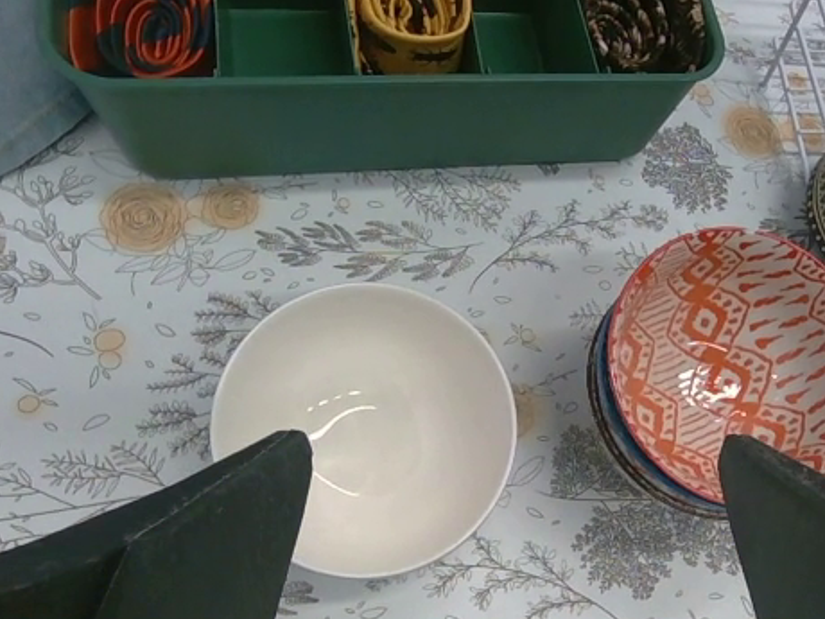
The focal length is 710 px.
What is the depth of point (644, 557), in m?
0.35
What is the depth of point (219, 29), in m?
0.32
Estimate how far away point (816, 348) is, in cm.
31.5
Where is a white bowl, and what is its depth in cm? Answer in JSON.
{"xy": [373, 368], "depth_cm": 32.2}
